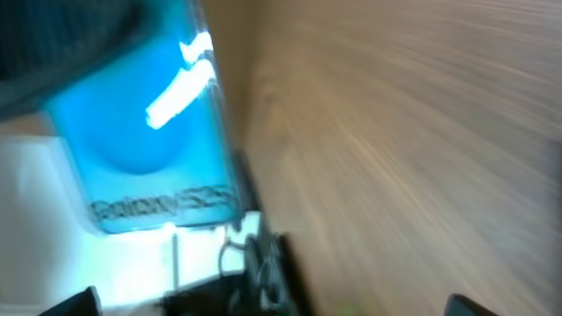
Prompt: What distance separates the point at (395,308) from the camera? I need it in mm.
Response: The point at (395,308) lies at roughly 262 millimetres from the camera.

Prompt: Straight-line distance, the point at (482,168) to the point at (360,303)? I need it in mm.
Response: Measured in 3D, the distance from the point at (482,168) to the point at (360,303) is 174 millimetres.

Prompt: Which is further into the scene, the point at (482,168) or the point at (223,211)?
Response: Looking at the point at (482,168) and the point at (223,211), the one further back is the point at (482,168).

